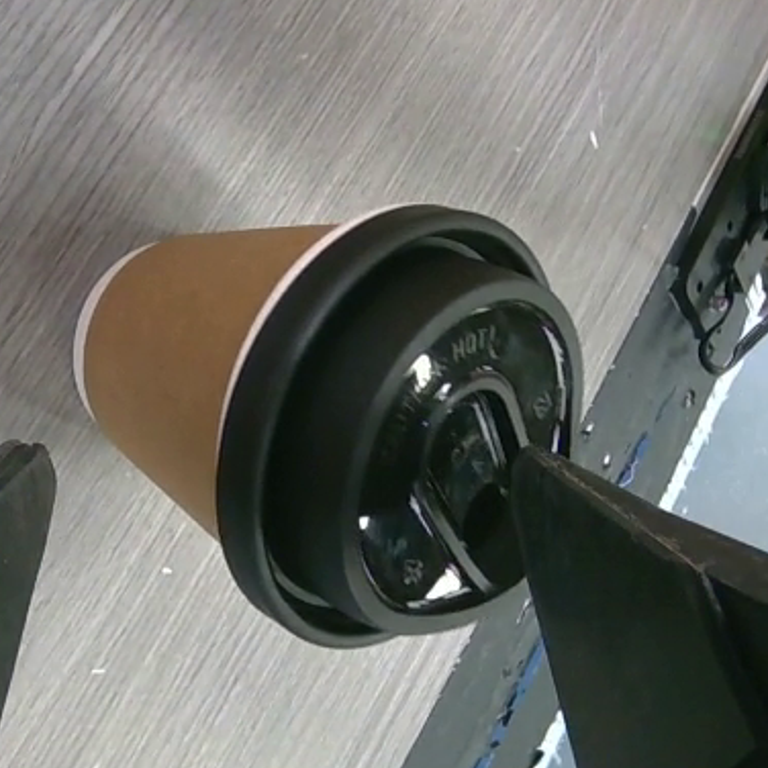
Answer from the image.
left/right distance from the fingertips to the cup
Answer: Right by 0.9 centimetres.
Tell me how far into the scene the cup sits, measured from the camera.
Answer: Approx. 12.9 centimetres.
